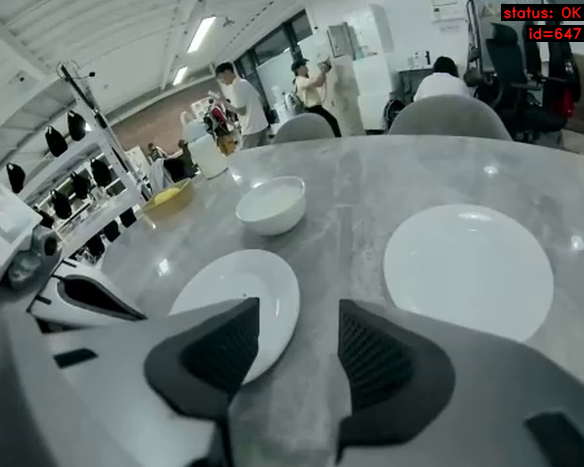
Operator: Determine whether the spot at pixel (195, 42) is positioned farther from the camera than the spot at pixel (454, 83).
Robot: yep
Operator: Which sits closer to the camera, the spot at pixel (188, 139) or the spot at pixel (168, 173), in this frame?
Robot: the spot at pixel (188, 139)
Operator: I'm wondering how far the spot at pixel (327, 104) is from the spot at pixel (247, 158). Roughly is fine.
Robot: 294 centimeters
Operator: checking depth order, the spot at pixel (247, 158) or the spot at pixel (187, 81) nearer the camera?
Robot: the spot at pixel (247, 158)
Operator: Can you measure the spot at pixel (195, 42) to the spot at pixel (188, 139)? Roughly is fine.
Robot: 361 centimeters
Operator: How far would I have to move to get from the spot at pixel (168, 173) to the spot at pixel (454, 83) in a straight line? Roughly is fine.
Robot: 234 centimeters
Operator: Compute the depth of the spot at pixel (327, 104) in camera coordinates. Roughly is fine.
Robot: 276 centimeters
